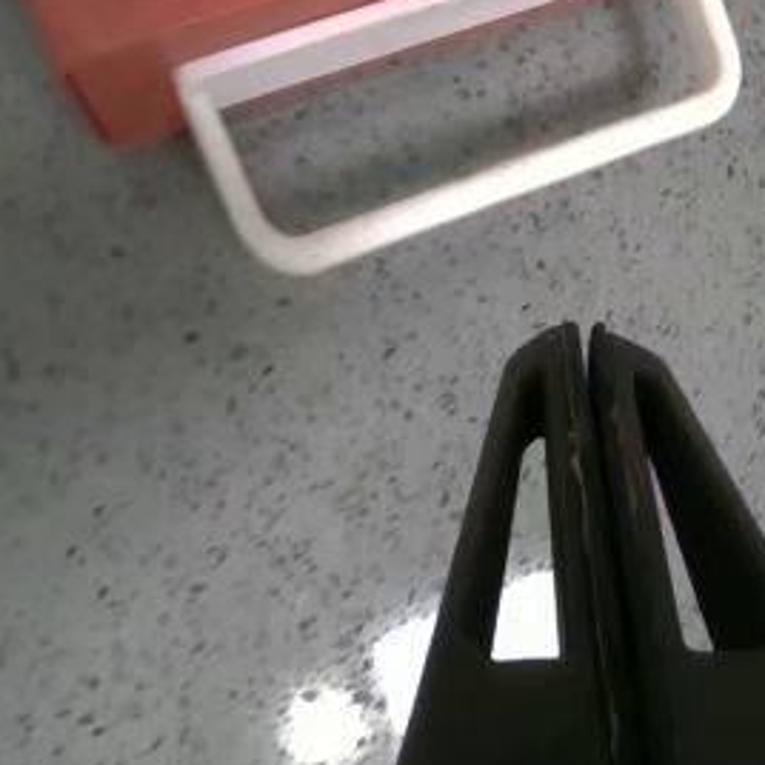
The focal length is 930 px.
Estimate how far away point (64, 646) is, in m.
0.257
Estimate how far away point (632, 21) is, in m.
0.298
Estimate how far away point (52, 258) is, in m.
0.254
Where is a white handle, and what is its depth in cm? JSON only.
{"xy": [346, 38], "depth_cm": 22.1}
